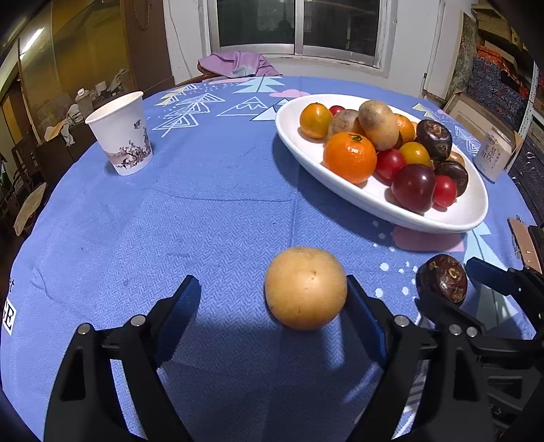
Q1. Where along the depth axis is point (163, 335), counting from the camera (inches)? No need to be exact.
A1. About 3 in.

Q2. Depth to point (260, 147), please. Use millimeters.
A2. It's roughly 218 mm from the lens.

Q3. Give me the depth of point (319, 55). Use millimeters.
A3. The camera is 987 mm from point (319, 55).

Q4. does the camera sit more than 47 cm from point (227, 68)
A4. Yes.

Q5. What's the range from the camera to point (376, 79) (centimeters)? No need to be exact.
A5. The camera is 97 cm from point (376, 79).

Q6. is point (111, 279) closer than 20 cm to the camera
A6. Yes.

